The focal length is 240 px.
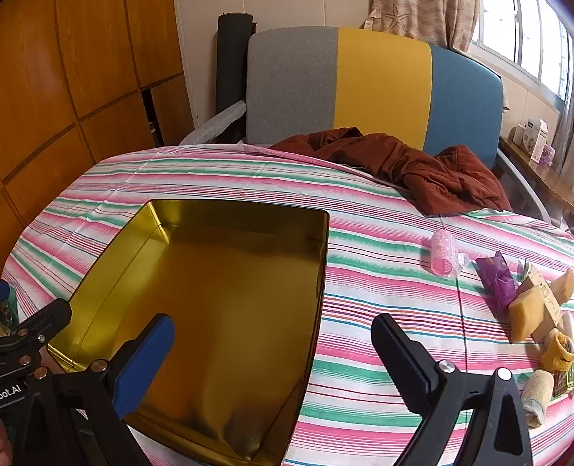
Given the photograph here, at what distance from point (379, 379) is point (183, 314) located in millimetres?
222

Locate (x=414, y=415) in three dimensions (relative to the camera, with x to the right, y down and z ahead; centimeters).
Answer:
(12.5, 16.9, 15.4)

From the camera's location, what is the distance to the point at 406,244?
12.49 inches

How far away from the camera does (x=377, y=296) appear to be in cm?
25.8

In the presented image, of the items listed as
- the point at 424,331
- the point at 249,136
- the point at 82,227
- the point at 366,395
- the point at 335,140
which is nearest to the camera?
the point at 366,395

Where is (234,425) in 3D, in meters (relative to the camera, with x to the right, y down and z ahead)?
(-0.044, 0.172, 0.160)

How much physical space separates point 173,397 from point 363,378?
0.19 m

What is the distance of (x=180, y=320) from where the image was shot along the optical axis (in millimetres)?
240

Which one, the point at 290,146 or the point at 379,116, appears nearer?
the point at 290,146

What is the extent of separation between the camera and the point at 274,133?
97.3cm

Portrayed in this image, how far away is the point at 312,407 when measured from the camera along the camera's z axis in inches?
6.77

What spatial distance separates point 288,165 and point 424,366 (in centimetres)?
45.5

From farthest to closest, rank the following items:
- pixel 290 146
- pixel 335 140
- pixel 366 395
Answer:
pixel 290 146 → pixel 335 140 → pixel 366 395

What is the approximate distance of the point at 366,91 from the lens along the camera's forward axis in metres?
0.77

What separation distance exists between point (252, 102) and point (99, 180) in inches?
27.12

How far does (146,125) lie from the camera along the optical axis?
95.7 cm

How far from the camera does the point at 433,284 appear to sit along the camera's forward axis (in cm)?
26.5

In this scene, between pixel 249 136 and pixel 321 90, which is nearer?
pixel 321 90

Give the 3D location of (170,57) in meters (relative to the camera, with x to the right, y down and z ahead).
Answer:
(-0.615, -0.975, 0.943)

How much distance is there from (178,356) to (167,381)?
3.1 cm

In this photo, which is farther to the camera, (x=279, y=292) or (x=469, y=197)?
(x=469, y=197)

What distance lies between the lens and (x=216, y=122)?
2.549ft

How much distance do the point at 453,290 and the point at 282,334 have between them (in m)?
0.23
